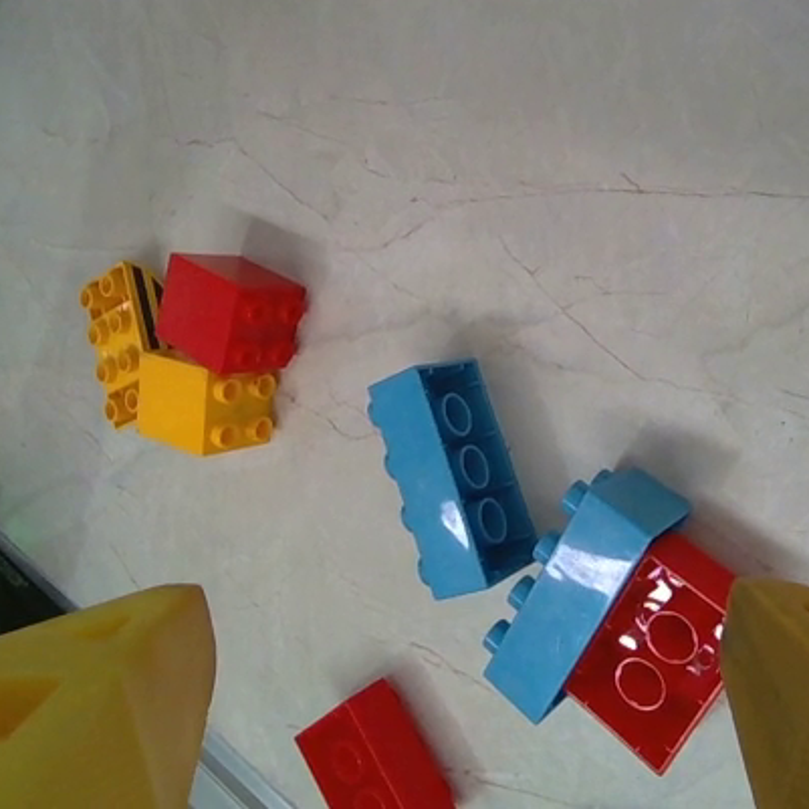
Based on the photo, is the small yellow lego located at (204,414) narrow enough to grip with fingers that open to 2.9 in?
=> yes
In relation to the blue lego located at (465,515), is the small yellow lego located at (204,414) right or left in the image?
=> left
Seen from the wrist camera, is moving the small yellow lego located at (204,414) toward the red lego located at (648,676) a move to the right or to the left?
=> right
Down or up in the picture: which way must the red lego located at (648,676) go to end up at the blue lego located at (465,515)?
=> up
The red lego located at (648,676) won't move. To reach it, does the small yellow lego located at (204,414) go up or down in the image?
=> down
